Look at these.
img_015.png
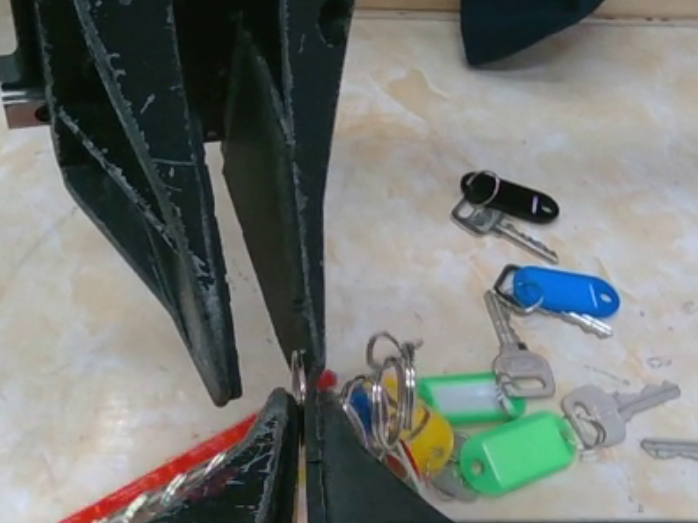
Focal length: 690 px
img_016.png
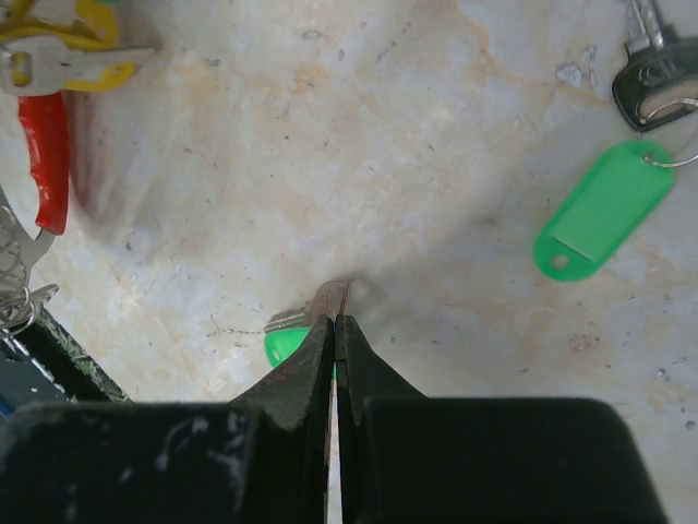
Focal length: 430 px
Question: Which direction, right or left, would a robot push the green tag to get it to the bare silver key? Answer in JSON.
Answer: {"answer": "left"}

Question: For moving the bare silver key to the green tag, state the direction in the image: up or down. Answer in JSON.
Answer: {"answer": "down"}

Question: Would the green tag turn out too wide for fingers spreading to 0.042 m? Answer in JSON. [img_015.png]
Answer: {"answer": false}

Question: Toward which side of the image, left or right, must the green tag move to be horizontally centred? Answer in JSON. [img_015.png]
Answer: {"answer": "left"}

